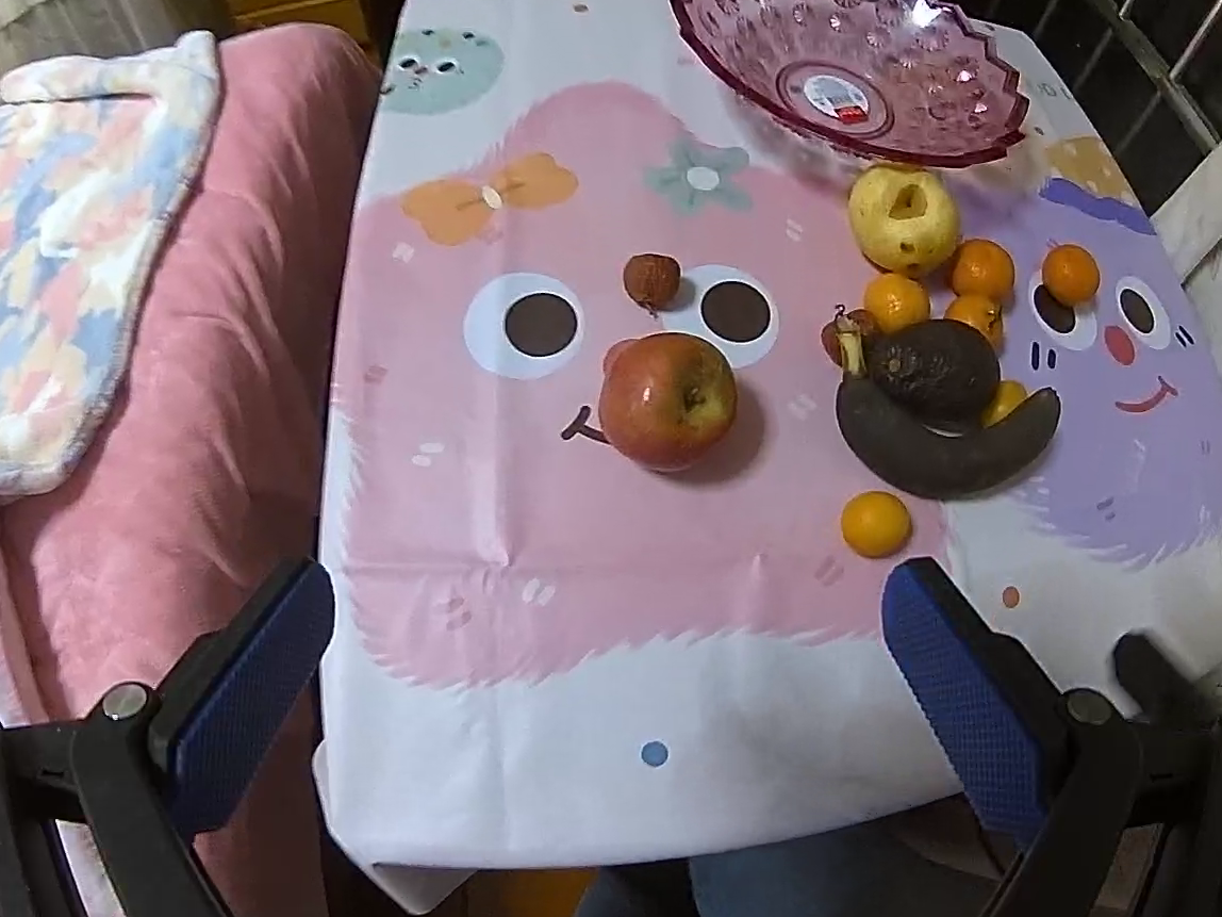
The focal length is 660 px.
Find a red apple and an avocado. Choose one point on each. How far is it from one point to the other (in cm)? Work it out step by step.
Red apple: pixel (666, 398), depth: about 29.0 cm
Avocado: pixel (938, 370), depth: about 30.4 cm
Gap in the image plane: about 14.4 cm
Depth gap = 30.4 - 29.0 = 1.4 cm
Straight-line distance = sqrt(gap in the image plane^2 + depth gap^2) = sqrt(14.4^2 + 1.4^2) = 14.5 cm
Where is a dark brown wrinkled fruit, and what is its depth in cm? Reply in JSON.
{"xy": [648, 278], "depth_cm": 35.7}
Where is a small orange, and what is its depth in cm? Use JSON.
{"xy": [1069, 268], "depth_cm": 36.2}
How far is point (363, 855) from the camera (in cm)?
24.1
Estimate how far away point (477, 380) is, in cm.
35.1
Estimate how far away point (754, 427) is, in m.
0.343
